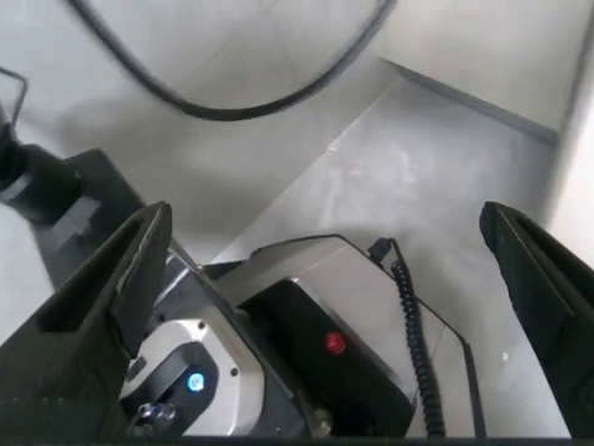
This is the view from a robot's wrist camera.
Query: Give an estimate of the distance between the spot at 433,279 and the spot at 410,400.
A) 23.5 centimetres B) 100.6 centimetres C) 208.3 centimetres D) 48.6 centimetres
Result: A
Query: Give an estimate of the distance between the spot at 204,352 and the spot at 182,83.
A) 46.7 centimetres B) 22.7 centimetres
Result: A
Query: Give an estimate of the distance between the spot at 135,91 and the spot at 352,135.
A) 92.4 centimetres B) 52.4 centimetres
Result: B
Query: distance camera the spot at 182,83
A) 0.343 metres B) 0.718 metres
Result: B
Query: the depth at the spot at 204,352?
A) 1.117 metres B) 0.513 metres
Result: B
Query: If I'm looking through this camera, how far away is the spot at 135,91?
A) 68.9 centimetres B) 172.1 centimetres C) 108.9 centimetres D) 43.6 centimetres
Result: A
